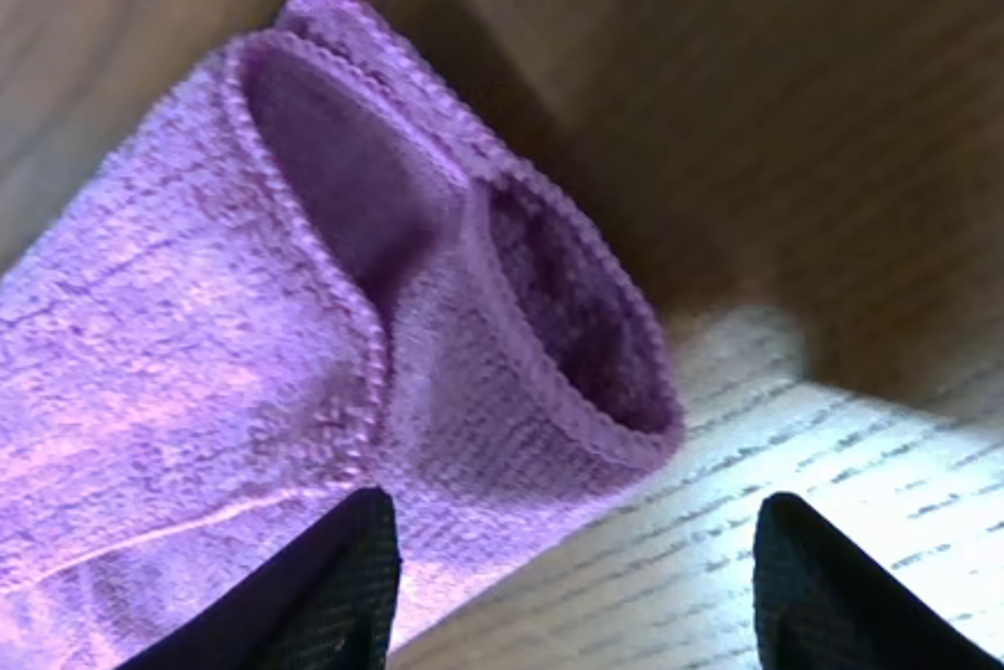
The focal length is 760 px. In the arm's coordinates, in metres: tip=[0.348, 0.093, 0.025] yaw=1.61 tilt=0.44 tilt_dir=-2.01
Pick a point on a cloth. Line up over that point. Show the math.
Cloth: pixel (317, 310)
Spot straight below the gripper: (589, 524)
Error right in the picture ≈ -0.045 m
Error up in the picture ≈ 0.024 m
Picture right, in the arm's axes = (cos(yaw), sin(yaw)) = (cos(1.61), sin(1.61)) = (-0.039, 0.999)
Picture up, in the arm's axes = (-sin(yaw), cos(yaw)) = (-0.999, -0.039)
Move = error right × picture right + error up × picture up = -0.045 × (-0.039, 0.999) + 0.024 × (-0.999, -0.039) = (-0.022, -0.046) m
Target = tip + move = (0.348, 0.093) + (-0.022, -0.046) = (0.326, 0.047) m
Distance to move = √((-0.022)² + (-0.046)²) = 0.051 m
Lined up to begin with (within 0.02 m)? 0.051 ≥ 0.02, so no
